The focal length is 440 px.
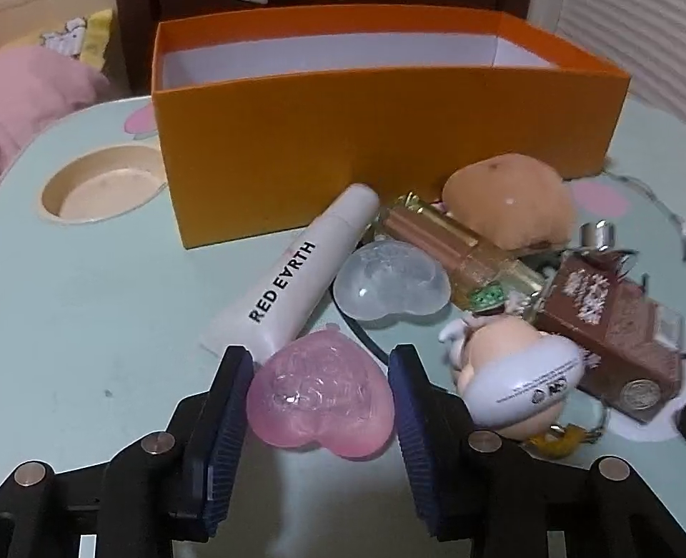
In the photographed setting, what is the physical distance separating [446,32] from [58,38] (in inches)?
24.23

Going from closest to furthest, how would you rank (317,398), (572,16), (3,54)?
(317,398) → (3,54) → (572,16)

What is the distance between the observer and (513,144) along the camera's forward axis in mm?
184

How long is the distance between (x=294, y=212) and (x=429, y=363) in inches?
3.13

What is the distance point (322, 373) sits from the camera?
11.6 centimetres

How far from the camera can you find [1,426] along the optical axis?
105mm

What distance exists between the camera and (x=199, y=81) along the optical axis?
0.751 feet

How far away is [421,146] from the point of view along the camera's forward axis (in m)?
0.169

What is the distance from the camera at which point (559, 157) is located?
20.3 cm

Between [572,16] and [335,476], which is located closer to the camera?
[335,476]

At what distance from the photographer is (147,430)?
4.48 inches

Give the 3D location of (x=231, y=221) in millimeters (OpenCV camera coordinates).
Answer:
(-43, -22, 165)

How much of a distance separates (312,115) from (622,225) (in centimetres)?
16.8

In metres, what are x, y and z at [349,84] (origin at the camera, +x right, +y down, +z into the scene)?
(0.003, -0.066, 0.139)

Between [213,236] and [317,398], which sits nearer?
[317,398]

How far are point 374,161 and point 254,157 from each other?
1.88 inches

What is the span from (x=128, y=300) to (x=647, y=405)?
0.182 metres

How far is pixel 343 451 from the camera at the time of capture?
0.110 metres

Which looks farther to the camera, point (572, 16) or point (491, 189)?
point (572, 16)

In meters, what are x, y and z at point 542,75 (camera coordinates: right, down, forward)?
(0.087, -0.085, 0.160)

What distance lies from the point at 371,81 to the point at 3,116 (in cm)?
49.8

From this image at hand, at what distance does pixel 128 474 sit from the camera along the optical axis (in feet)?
0.211

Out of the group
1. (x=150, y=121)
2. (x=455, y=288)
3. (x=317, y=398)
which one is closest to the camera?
(x=317, y=398)
